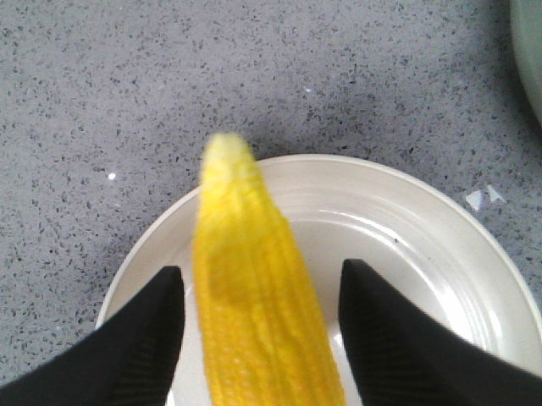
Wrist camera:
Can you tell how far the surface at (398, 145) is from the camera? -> About 21.8 centimeters
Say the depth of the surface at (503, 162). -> About 21.5 centimeters
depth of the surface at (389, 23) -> About 23.0 centimeters
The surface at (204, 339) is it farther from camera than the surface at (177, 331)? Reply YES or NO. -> YES
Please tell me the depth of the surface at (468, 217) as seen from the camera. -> About 18.9 centimeters
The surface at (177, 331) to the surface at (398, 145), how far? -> About 15.5 centimeters
